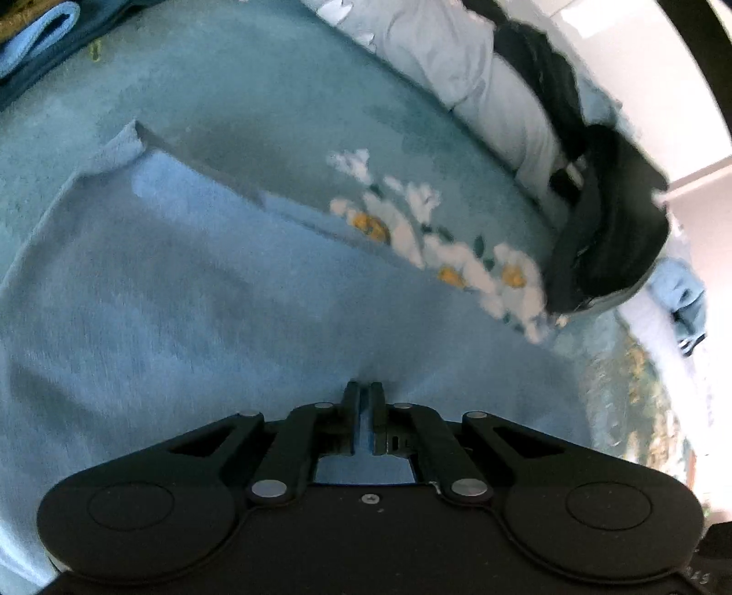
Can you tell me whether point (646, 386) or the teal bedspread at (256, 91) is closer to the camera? the teal bedspread at (256, 91)
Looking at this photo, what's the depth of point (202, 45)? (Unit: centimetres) 17.2 cm
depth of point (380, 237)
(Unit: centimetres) 20.7 cm
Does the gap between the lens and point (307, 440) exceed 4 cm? yes
